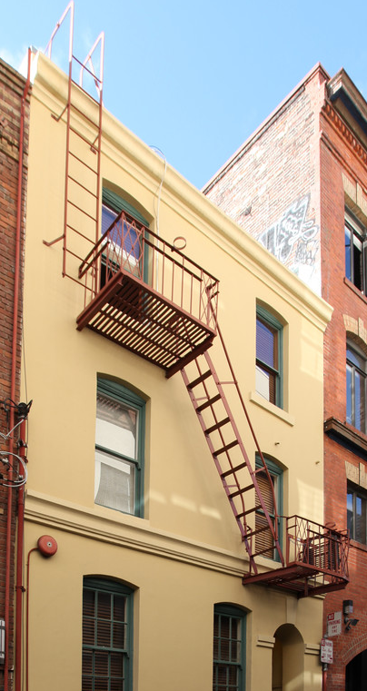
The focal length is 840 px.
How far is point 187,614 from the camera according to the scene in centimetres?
1230

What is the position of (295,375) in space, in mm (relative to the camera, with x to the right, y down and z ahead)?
(2208, 597, 16604)

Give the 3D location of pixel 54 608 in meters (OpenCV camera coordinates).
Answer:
(-1.61, 3.27, 10.17)

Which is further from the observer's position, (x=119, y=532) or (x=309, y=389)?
(x=309, y=389)

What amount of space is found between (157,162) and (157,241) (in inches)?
49.3

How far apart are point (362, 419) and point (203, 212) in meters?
7.13

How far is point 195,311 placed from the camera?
14.2 meters

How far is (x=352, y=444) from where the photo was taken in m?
17.8

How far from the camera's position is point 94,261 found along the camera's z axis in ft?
38.6

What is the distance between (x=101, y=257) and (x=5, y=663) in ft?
19.1

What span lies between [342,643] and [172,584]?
5.68 m

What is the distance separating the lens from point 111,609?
37.1 ft

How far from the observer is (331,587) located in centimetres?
1451

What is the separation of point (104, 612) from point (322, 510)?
643 centimetres

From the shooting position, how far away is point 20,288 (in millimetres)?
11053

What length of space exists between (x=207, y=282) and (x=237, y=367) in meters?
1.57

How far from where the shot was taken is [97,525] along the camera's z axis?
36.3 feet

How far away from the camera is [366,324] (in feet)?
65.3

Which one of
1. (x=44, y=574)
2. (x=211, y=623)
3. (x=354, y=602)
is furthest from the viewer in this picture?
(x=354, y=602)

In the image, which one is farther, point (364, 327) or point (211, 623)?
point (364, 327)

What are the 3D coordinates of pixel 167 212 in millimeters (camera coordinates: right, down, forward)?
(-267, -2203, 14208)

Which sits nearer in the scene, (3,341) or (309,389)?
(3,341)

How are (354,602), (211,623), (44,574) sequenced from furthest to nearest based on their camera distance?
(354,602)
(211,623)
(44,574)
